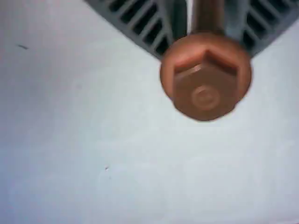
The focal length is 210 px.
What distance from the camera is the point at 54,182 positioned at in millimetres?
290

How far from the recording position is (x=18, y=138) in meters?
0.302

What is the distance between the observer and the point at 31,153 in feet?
0.978

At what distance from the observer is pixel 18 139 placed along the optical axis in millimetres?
302

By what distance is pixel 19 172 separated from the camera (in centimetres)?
29.1

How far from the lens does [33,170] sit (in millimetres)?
292

